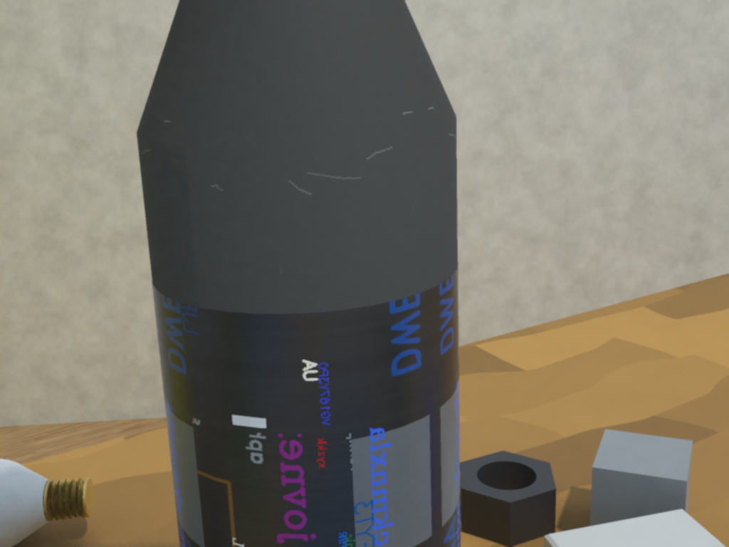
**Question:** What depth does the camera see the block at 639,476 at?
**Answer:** That's 35.5 cm.

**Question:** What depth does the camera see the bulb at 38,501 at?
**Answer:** That's 37.6 cm.

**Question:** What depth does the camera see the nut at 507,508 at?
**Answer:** That's 36.8 cm.

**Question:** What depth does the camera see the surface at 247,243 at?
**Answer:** That's 19.3 cm.

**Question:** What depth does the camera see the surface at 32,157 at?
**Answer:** That's 239.0 cm.

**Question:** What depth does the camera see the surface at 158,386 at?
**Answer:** That's 258.5 cm.

